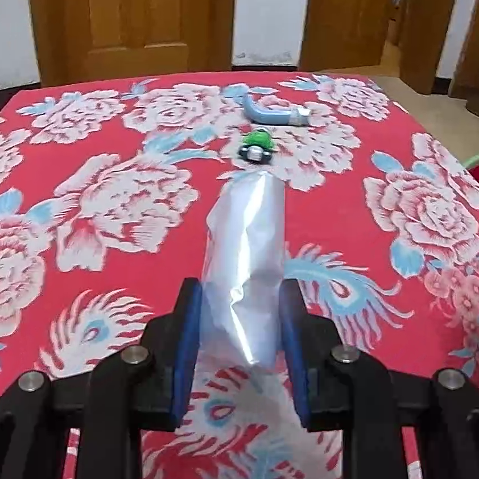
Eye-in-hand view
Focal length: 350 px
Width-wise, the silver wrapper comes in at 1.0 inches.
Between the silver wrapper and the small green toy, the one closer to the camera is the silver wrapper.
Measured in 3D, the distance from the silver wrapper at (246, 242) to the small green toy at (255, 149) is 7.8 inches.
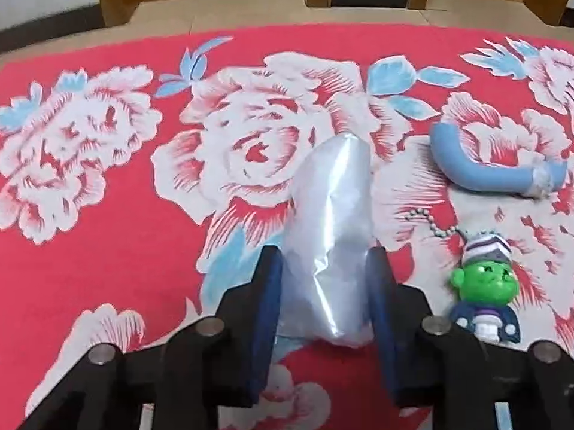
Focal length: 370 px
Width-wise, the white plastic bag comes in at 1.2 inches.
